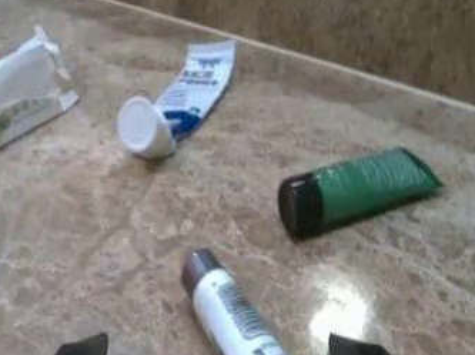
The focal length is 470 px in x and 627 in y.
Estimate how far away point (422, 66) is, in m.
0.357
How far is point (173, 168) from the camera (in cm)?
32.6
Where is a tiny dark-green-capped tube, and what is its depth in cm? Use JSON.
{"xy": [328, 197], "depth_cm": 26.1}
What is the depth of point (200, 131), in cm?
35.7
